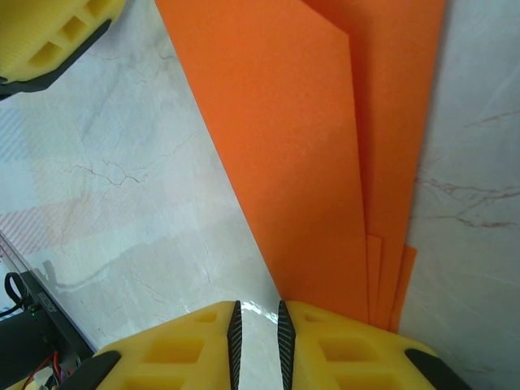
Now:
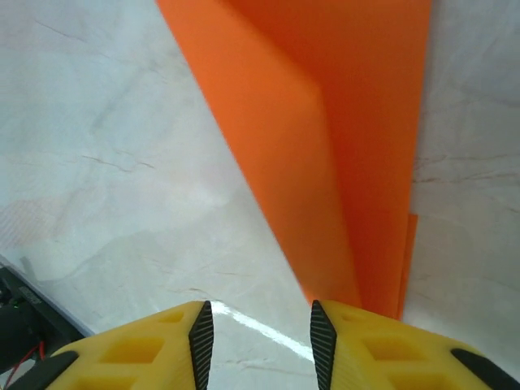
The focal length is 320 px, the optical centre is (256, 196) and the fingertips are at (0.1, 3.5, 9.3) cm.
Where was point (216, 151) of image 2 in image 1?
[199, 164]
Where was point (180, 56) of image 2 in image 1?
[156, 47]
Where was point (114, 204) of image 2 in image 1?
[108, 218]
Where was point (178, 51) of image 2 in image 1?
[154, 41]
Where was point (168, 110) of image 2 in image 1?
[149, 115]
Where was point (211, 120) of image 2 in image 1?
[192, 126]
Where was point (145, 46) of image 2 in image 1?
[124, 40]
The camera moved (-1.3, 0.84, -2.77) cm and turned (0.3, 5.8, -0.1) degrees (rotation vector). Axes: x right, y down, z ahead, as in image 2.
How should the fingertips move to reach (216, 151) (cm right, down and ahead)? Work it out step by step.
In image 1: (199, 164)
Lens distortion: small
With the camera's turn undone = (199, 164) rotated by (-0.3, -5.8, 0.1) degrees = (165, 165)
Disparity in x = 165 - 216 = -51 px
Pixels from centre = 165 - 256 = -91 px
Depth = (focal length * move right - pixels from centre * move ahead) / disparity = (320 * (-1.3) - (-91) * (-2.77)) / (-51) = (-416 - 252.07) / (-51) = -668.07 / (-51) = 13.1 cm
Right of the camera = (x - centre x) * depth / focal length = (216 - 256) * 13.1 / 320 = -1.6 cm
Down from the camera = (y - centre y) * depth / focal length = (151 - 196) * 13.1 / 320 = -1.8 cm
Offset = (right, down, depth) - fingertips = (-1.6, -1.8, 13.1) - (0.1, 3.5, 9.3) = (-1.7, -5.3, 3.8) cm
Is that point where the fingertips would close? no
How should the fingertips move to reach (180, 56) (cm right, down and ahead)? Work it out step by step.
In image 1: (156, 47)
Lens distortion: small
With the camera's turn undone = (156, 47) rotated by (-0.3, -5.8, 0.1) degrees = (120, 43)
Disparity in x = 120 - 180 = -60 px
Pixels from centre = 120 - 256 = -136 px
Depth = (focal length * move right - pixels from centre * move ahead) / disparity = (320 * (-1.3) - (-136) * (-2.77)) / (-60) = (-416 - 376.72) / (-60) = -792.72 / (-60) = 13.2 cm
Right of the camera = (x - centre x) * depth / focal length = (180 - 256) * 13.2 / 320 = -3.1 cm
Down from the camera = (y - centre y) * depth / focal length = (56 - 196) * 13.2 / 320 = -5.8 cm
Offset = (right, down, depth) - fingertips = (-3.1, -5.8, 13.2) - (0.1, 3.5, 9.3) = (-3.2, -9.3, 3.9) cm
Is that point where the fingertips would close? no
